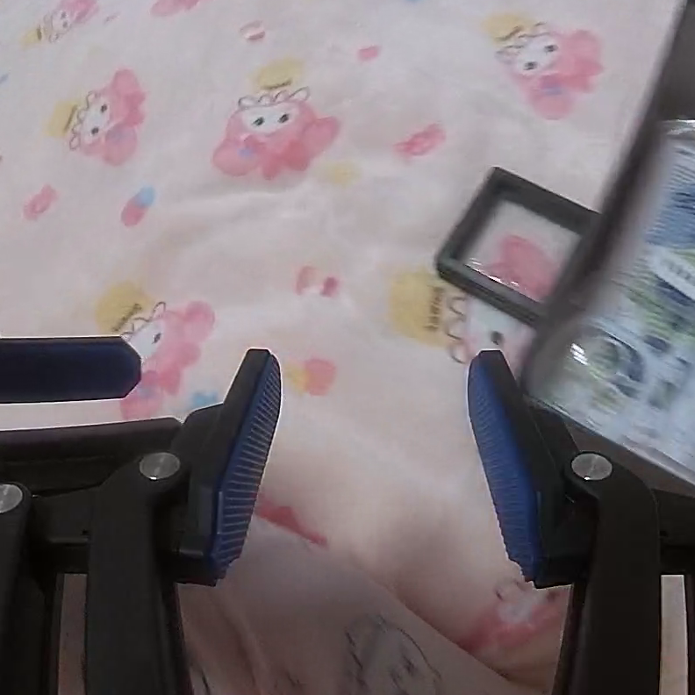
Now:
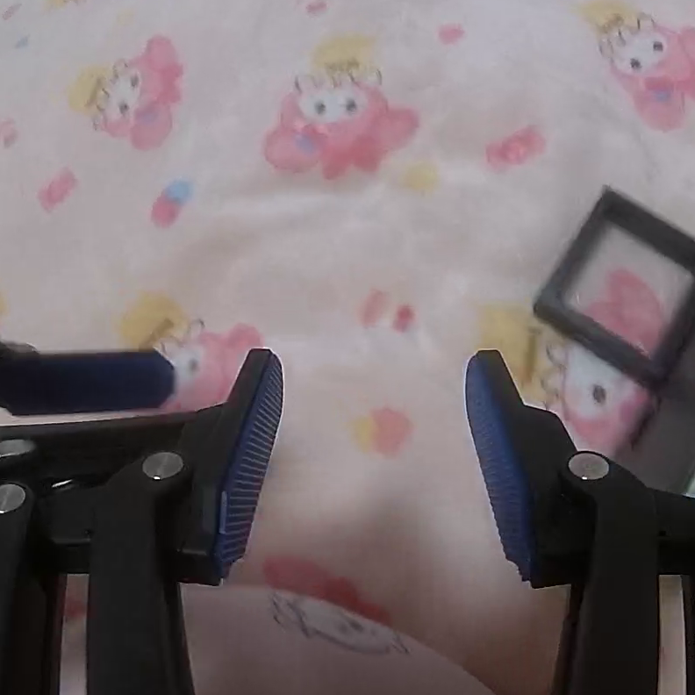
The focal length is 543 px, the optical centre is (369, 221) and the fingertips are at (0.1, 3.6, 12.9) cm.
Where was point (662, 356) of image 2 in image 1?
[550, 302]
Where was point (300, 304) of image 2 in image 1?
[244, 280]
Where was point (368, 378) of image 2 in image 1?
[300, 335]
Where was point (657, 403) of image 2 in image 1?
[543, 338]
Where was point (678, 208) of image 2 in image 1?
[564, 181]
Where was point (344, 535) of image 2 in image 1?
[284, 468]
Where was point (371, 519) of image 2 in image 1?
[306, 451]
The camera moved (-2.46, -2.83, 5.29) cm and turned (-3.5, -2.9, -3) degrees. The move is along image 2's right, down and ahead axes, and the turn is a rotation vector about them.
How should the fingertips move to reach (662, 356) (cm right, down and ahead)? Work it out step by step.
In image 1: (550, 302)
Lens distortion: too large to triangulate
Estimated depth ≈ 20.9 cm
Right of the camera ≈ 12.9 cm
Down from the camera ≈ 6.0 cm
Offset = (right, down, depth) − fingertips = (12.9, 6.0, 20.9) − (0.1, 3.6, 12.9) = (12.8, 2.4, 8.0) cm
Between the fingers? no
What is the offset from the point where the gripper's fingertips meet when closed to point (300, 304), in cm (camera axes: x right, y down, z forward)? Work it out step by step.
In image 1: (244, 280)
Lens distortion: small
Without the rotation = (244, 280) rotated by (3.5, 2.9, 3) degrees = (271, 240)
Shift in y = 240 − 304 = -64 px
Pixels from centre = 240 − 221 = 19 px
Depth = (focal length × move down − pixels from centre × move ahead) / shift = (543 × (-2.83) − 19 × 5.29) / (-64) = (-1536.69 − 100.51) / (-64) = -1637.2 / (-64) = 25.6 cm
Right of the camera = (x − centre x) × depth / focal length = (300 − 369) × 25.6 / 543 = -3.3 cm
Down from the camera = (y − centre y) × depth / focal length = (304 − 221) × 25.6 / 543 = 3.9 cm
Offset = (right, down, depth) − fingertips = (-3.3, 3.9, 25.6) − (0.1, 3.6, 12.9) = (-3.4, 0.3, 12.7) cm
Between the fingers? no
